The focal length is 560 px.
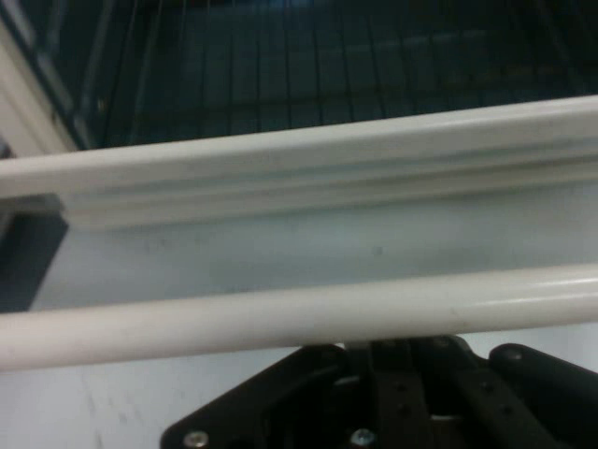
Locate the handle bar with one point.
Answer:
(299, 323)

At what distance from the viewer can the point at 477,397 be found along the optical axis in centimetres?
10.7

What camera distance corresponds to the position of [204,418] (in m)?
0.107

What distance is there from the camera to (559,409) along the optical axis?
0.123m

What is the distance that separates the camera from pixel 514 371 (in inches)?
5.08

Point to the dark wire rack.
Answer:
(308, 66)
